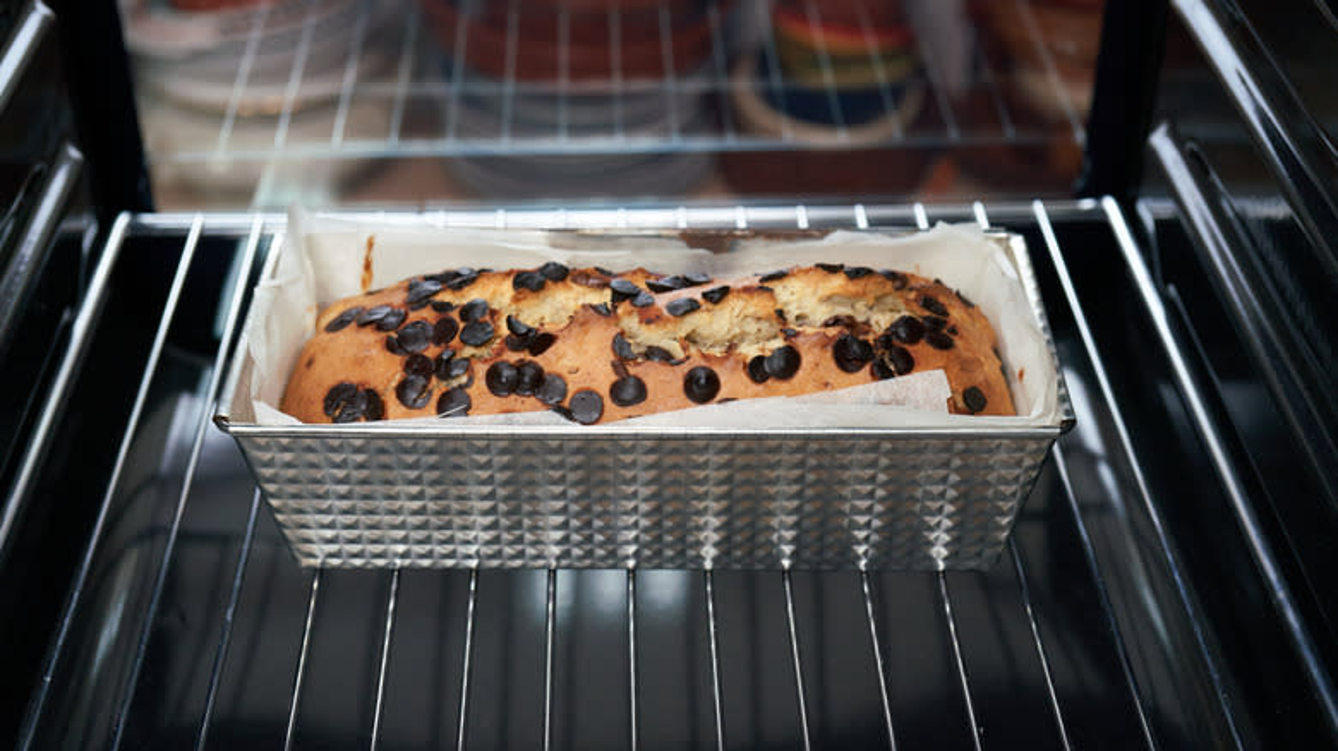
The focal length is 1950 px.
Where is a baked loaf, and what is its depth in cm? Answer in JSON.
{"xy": [637, 345], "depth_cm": 58.7}
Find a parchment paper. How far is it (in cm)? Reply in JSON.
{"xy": [431, 251], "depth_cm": 62.6}
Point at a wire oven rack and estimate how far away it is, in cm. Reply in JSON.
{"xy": [602, 636], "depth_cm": 57.1}
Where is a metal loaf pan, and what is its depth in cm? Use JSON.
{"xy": [647, 491], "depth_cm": 55.8}
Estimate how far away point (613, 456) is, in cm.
54.7
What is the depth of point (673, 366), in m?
0.575
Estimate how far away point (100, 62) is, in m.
0.629
